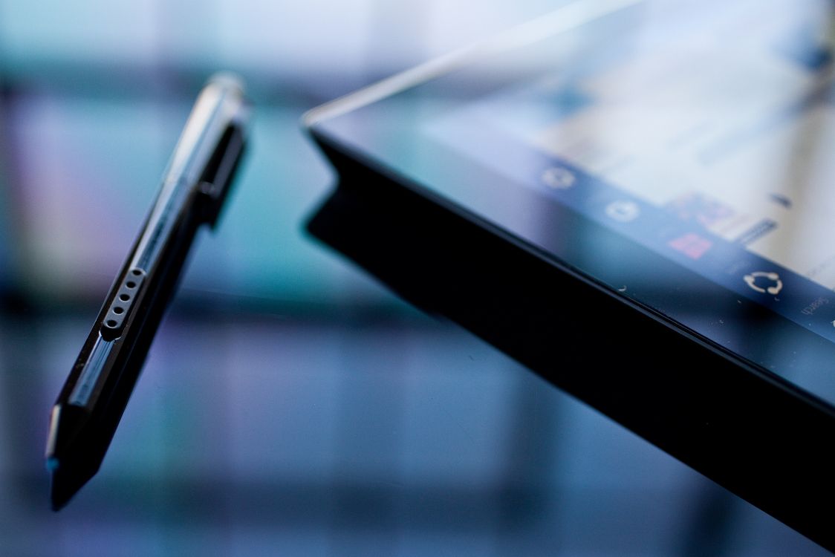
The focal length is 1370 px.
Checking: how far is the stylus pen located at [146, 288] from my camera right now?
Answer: about 31.7cm
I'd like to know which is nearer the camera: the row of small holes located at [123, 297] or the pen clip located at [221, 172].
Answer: the row of small holes
